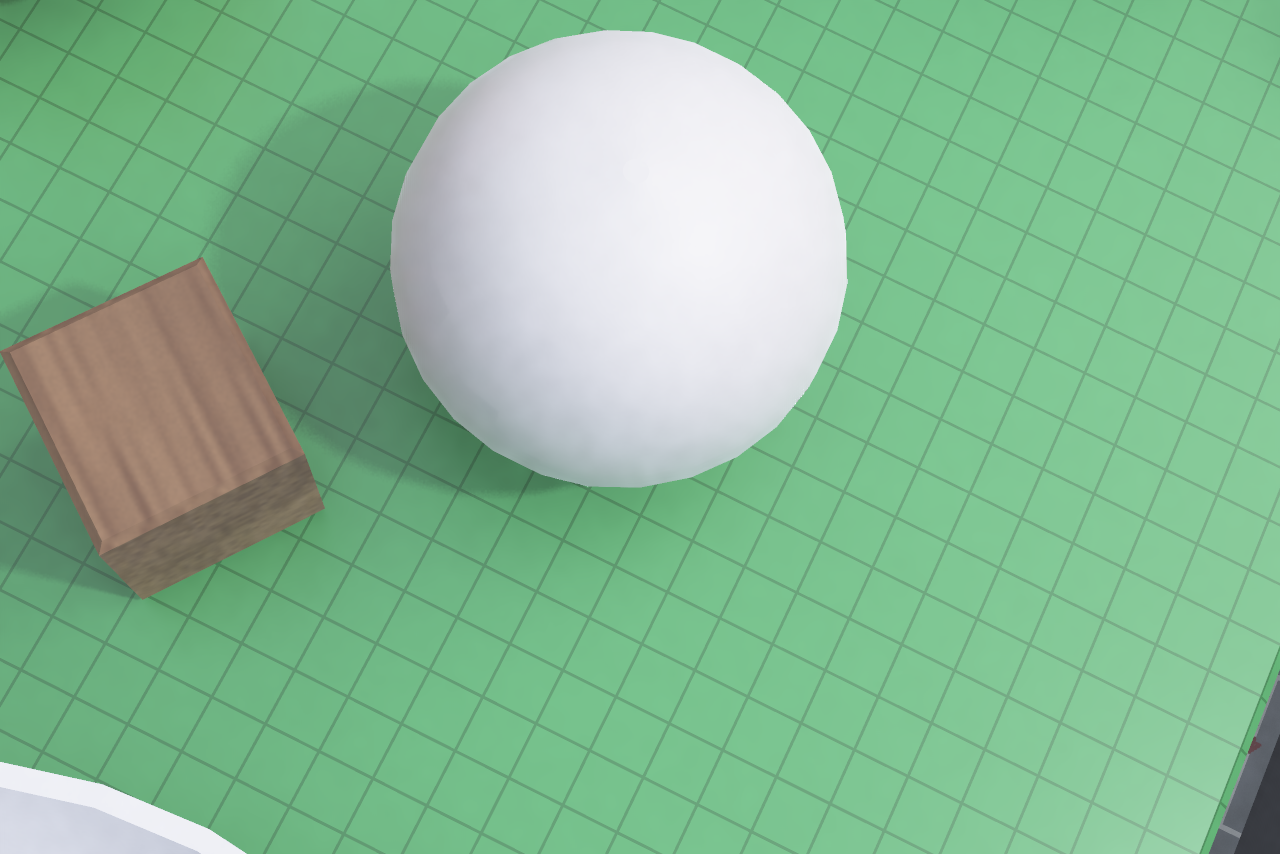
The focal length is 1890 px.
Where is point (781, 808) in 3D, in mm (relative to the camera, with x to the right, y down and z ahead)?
(22, 59, 291)

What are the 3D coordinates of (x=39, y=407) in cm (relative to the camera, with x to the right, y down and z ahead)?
(-8.3, -0.3, 26.2)

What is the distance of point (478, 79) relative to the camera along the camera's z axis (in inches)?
10.57

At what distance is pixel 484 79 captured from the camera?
0.264m

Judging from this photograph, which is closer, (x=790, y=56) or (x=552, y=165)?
(x=552, y=165)

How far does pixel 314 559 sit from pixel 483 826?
49 mm

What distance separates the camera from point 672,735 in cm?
29.3

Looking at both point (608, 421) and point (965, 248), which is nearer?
point (608, 421)

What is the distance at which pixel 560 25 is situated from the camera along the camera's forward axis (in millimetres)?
324

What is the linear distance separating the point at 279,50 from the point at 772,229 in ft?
0.360

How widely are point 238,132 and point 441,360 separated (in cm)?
7.7

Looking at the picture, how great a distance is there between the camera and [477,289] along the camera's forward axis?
0.822ft

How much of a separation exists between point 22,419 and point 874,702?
14.2 centimetres

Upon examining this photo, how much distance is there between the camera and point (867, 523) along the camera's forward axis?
30.5cm

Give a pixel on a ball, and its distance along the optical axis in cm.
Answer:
[618,259], 24.4 cm

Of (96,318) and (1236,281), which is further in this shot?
(1236,281)

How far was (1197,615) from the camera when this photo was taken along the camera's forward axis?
30.5cm

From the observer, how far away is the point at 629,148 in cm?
24.7
